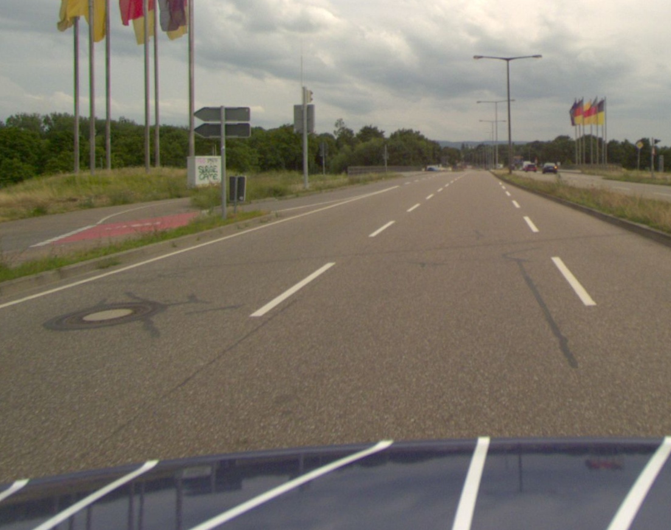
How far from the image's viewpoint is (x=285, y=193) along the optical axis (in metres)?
30.3

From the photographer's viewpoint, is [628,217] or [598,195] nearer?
[628,217]

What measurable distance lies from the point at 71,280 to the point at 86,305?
182 cm

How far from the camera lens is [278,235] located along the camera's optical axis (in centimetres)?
1423

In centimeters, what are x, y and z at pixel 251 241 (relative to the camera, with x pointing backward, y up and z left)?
(-1349, 60, 172)

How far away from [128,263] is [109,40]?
44136mm

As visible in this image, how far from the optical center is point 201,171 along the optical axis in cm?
3591

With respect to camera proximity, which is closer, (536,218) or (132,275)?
(132,275)

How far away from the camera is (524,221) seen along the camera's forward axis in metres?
12.3

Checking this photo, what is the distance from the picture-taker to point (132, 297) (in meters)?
8.51

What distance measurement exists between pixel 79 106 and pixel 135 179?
9244 mm

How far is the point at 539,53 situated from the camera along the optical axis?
40.6 m

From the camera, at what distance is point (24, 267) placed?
11159 mm

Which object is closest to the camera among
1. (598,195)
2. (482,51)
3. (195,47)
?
(598,195)

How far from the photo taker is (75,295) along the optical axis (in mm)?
9032

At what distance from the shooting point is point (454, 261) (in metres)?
9.15

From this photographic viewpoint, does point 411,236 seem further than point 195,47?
No

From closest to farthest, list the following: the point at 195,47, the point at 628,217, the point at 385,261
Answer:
the point at 385,261, the point at 628,217, the point at 195,47

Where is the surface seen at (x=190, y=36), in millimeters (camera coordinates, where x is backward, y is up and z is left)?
(-45022, 17801, 10881)

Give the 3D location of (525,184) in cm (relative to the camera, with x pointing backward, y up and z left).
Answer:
(-2620, 383, -943)

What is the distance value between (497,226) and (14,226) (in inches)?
729

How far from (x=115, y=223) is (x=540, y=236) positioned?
1739 cm

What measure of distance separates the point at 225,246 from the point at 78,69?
39498mm
